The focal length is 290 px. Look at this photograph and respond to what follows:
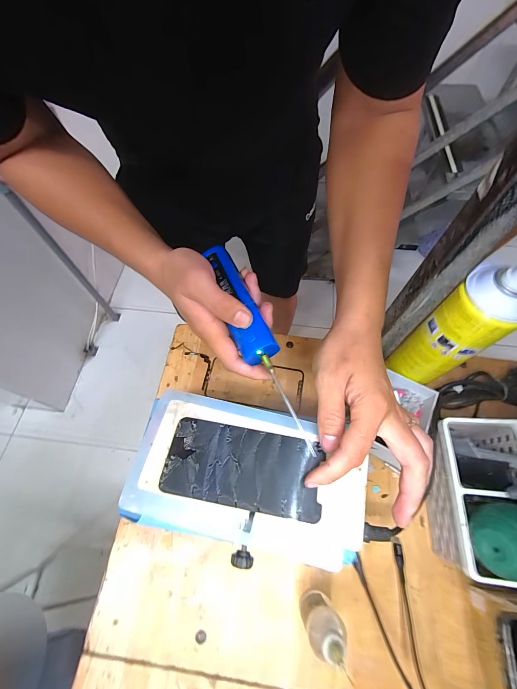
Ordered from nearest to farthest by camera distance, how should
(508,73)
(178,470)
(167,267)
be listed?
(178,470), (167,267), (508,73)

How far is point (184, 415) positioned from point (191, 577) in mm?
201

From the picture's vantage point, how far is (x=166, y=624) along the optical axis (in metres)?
0.303

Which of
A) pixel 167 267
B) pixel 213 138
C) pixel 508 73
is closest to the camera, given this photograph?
pixel 167 267

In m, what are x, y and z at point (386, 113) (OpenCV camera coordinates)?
(0.123, -0.223, 0.278)

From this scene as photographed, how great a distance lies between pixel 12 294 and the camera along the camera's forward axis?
0.886 meters

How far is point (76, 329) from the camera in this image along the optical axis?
3.639 feet

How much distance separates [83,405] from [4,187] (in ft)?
2.418

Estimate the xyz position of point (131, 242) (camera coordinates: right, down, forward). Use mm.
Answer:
(-132, -106, 300)

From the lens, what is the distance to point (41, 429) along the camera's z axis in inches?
41.18

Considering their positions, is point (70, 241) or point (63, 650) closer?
point (63, 650)

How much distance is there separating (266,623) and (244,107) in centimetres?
65.9

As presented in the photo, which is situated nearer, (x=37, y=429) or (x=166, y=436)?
(x=166, y=436)

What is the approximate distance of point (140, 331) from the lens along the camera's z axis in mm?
1288

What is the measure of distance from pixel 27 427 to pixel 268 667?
112.3cm

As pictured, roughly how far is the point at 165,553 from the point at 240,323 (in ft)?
0.935

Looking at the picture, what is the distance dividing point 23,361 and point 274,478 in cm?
100.0

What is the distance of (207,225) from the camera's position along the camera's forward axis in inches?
20.93

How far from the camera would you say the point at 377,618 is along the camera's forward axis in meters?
0.297

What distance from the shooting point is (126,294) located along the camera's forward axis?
4.297 ft

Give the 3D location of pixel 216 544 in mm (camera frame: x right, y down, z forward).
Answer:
(-49, 236, 339)

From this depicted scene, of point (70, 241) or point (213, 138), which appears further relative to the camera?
point (70, 241)

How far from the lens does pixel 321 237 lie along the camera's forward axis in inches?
39.84
